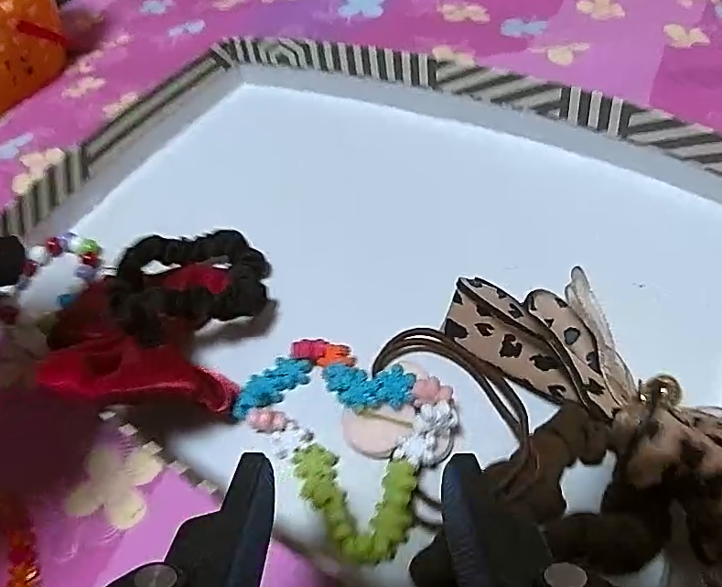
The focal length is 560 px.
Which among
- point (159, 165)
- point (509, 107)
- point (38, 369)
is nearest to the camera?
point (38, 369)

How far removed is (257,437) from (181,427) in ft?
0.098

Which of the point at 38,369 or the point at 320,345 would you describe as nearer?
the point at 38,369

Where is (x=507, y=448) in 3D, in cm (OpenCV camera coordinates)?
(4.6, 4.8, 16.8)

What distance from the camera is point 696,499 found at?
4.54 inches

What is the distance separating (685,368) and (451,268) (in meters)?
0.098

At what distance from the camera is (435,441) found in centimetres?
16.4

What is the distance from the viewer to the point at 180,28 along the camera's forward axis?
1.528ft

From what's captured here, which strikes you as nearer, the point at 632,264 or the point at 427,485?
the point at 427,485

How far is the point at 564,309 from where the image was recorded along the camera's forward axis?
0.174 m

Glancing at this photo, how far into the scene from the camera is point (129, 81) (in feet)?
1.366

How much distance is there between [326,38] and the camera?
406mm

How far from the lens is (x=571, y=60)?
1.013ft

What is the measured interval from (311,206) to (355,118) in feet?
0.246

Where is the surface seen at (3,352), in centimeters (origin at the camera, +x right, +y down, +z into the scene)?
(-17.0, 2.6, 22.9)

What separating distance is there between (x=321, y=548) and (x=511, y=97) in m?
0.218

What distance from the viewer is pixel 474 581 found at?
81 millimetres
